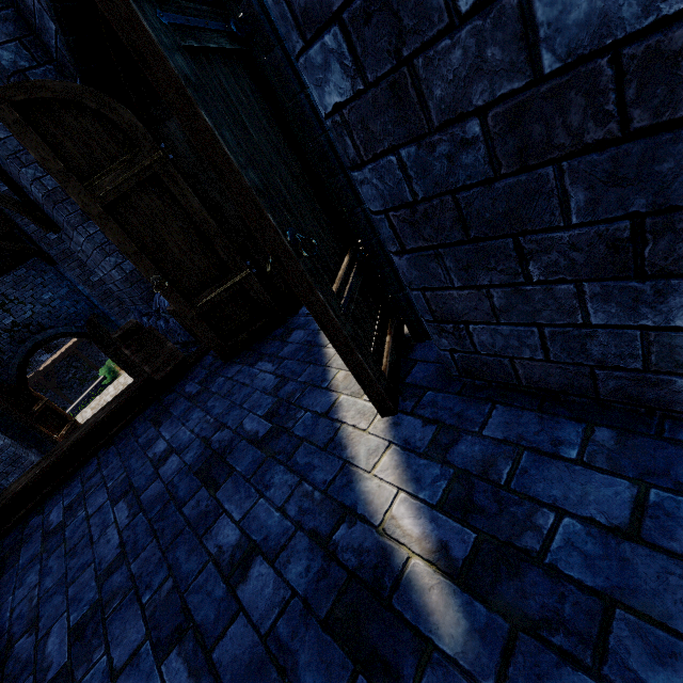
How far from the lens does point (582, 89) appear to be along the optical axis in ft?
2.45

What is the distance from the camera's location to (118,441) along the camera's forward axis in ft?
11.5

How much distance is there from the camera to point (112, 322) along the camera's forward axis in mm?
13633

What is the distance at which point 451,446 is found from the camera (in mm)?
1534

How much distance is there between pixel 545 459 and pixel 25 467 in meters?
13.5

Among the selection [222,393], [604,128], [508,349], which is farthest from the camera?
[222,393]

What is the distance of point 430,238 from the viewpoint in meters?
1.28

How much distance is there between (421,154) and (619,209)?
560 millimetres

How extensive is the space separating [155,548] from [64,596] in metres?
0.70

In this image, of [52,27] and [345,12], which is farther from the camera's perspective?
[52,27]

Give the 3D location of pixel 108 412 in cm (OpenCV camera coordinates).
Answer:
(-249, 76, 365)

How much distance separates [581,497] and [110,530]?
282cm

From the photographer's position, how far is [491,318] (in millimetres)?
1365

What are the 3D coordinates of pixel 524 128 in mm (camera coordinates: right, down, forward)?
(462, -537, 862)

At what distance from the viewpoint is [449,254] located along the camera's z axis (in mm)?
1272

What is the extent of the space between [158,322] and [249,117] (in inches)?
200

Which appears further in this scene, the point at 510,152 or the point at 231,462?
the point at 231,462

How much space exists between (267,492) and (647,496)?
5.37 ft

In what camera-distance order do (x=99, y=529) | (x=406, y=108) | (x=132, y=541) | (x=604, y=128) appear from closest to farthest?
(x=604, y=128), (x=406, y=108), (x=132, y=541), (x=99, y=529)

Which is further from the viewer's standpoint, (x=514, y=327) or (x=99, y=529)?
(x=99, y=529)

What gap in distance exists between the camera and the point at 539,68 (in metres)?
0.77

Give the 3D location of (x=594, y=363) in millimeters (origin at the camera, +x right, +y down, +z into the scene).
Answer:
(902, 78, 1216)

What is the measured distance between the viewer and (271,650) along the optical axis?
1.27 metres
